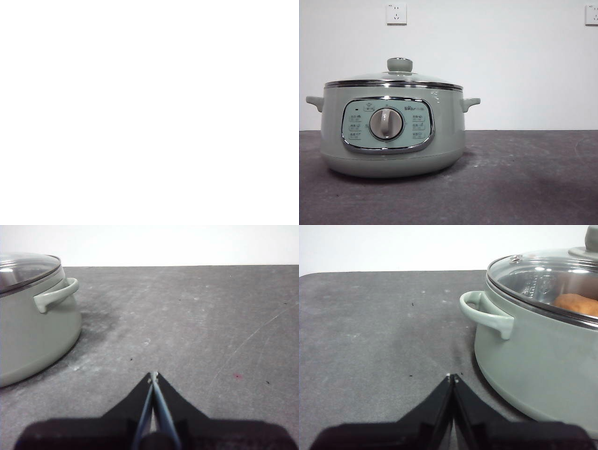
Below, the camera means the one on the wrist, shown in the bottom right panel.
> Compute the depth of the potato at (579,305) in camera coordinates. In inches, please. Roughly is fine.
approx. 10 inches
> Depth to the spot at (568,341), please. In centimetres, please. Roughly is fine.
approx. 17 centimetres
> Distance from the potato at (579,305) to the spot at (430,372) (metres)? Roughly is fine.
approx. 0.21 metres
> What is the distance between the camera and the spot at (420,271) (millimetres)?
approx. 726 millimetres
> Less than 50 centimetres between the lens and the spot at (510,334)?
yes
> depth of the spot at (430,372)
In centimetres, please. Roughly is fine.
approx. 31 centimetres
